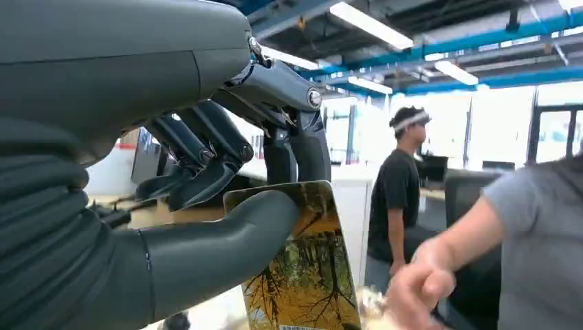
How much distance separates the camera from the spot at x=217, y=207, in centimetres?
approximately 77 cm
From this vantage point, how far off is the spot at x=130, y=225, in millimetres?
approximately 857 mm
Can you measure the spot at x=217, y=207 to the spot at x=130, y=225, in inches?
approximately 12 in
